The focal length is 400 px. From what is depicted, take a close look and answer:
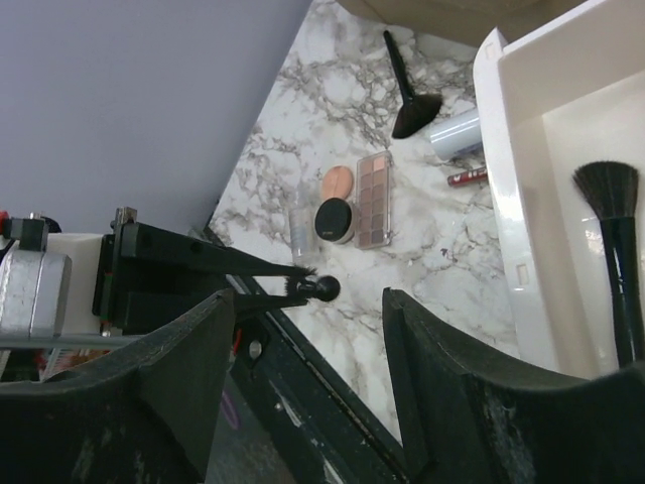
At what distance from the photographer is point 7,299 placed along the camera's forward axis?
0.179 metres

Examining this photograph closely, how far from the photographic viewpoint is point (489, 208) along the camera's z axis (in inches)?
16.86

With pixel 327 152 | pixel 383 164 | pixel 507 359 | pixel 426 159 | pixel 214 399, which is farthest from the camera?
pixel 327 152

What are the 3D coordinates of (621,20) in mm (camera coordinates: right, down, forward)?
(139, -106, 184)

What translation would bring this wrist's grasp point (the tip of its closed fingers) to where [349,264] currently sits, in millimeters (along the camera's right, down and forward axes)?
(39, 8, 402)

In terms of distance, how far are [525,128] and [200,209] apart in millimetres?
765

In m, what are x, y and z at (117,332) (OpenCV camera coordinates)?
(-0.125, 0.052, 0.234)

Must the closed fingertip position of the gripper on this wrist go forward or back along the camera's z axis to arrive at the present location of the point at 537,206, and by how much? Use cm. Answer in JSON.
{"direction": "forward", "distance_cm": 5.3}

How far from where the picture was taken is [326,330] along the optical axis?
55.3 cm

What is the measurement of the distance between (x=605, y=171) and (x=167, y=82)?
72.8 centimetres

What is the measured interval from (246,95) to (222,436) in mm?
655

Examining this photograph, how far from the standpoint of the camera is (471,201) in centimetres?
44.5

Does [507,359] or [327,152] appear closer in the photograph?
[507,359]

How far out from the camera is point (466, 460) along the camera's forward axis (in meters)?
0.065

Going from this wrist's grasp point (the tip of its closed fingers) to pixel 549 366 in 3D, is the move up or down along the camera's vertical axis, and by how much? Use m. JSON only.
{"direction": "down", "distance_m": 0.031}

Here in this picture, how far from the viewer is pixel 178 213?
0.857 metres

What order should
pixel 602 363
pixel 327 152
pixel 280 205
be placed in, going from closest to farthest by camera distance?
pixel 602 363, pixel 327 152, pixel 280 205

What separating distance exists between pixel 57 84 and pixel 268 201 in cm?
38.6

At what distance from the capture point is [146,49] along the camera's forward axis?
0.682m

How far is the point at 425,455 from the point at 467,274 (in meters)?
0.370

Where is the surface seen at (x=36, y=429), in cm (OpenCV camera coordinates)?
(-3.7, 2.3, 4.9)

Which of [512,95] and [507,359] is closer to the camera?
[507,359]

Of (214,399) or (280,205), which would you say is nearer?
(214,399)

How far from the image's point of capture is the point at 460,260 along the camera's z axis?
0.439m

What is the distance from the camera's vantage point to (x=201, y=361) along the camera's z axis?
0.339 ft

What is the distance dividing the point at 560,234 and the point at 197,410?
8.21 inches

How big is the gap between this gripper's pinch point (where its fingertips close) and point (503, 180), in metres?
0.113
